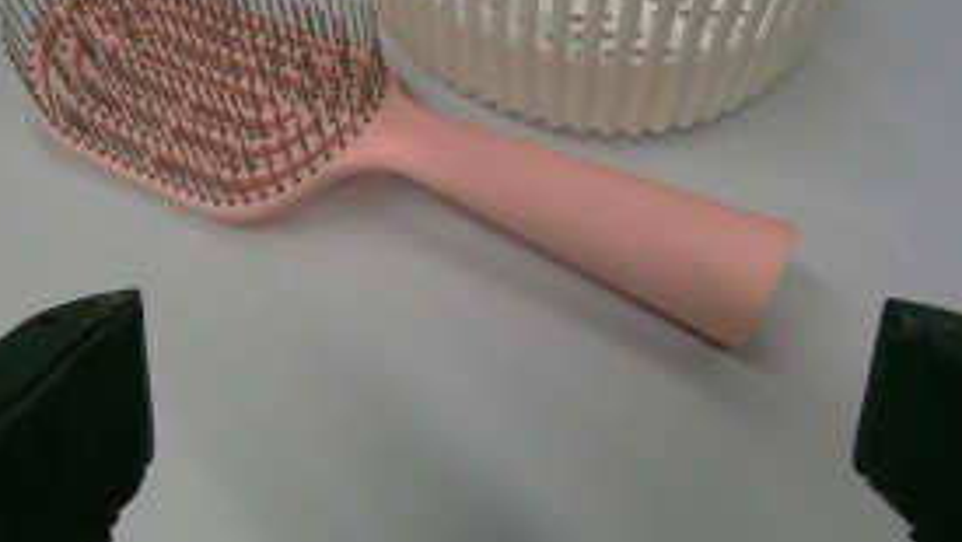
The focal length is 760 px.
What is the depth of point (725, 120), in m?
0.216
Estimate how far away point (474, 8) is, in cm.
18.9
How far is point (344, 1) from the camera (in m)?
0.256
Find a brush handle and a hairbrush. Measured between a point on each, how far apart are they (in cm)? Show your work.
Brush handle: pixel (690, 253), depth ≈ 16.6 cm
Hairbrush: pixel (201, 71), depth ≈ 22.6 cm
Difference in the image plane ≈ 13.6 cm
Depth difference = 22.6 - 16.6 = 6.0 cm
Straight-line distance = √(difference in the image plane² + depth difference²) = √(13.6² + 6.0²) = 14.9 cm
